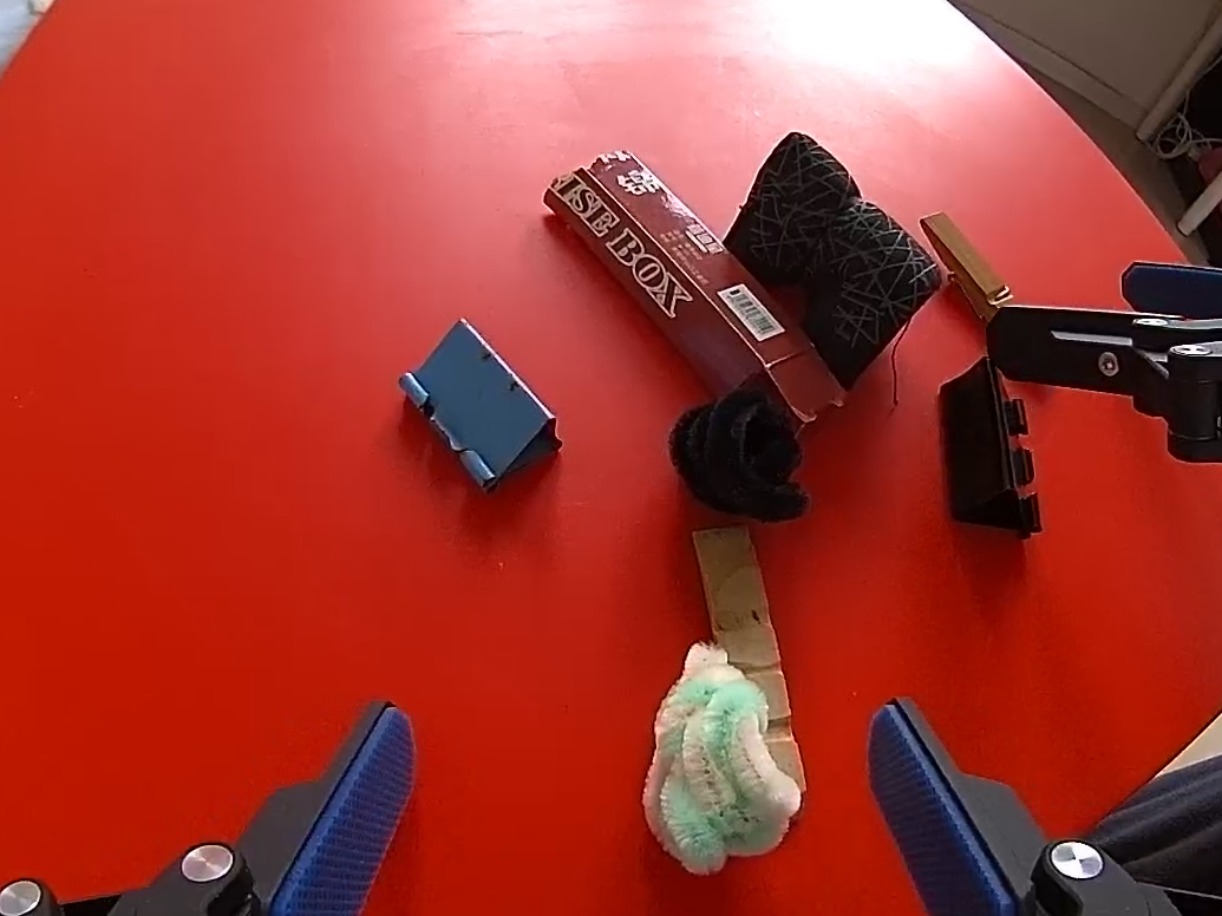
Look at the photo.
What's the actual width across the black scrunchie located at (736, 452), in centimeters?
approx. 2.6 centimeters
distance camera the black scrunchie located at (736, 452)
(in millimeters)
approx. 136 millimeters
